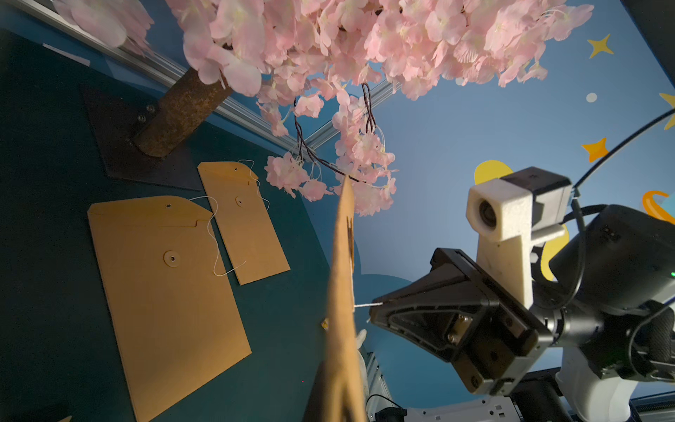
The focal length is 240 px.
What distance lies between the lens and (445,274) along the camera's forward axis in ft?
0.618

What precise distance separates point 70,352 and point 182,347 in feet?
0.344

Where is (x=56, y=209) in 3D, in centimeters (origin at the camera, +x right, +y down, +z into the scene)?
(-29.8, -2.2, 25.4)

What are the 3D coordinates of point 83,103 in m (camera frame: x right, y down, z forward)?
(-0.337, -0.161, 0.320)

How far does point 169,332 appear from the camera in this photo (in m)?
0.299

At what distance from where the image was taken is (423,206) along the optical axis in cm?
73.7

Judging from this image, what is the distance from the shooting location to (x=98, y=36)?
153mm

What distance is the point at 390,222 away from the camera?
0.776 meters

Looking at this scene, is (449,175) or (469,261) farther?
(449,175)

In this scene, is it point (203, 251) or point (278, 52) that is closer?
point (278, 52)

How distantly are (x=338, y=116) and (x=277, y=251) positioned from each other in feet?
1.051

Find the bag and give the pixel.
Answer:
[341, 292]

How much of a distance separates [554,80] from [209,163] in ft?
2.797

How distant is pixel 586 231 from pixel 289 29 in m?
0.292

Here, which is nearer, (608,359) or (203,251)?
(608,359)

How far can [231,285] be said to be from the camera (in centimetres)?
41.0

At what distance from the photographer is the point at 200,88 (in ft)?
1.012

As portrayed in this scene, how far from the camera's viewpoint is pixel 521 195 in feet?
0.446
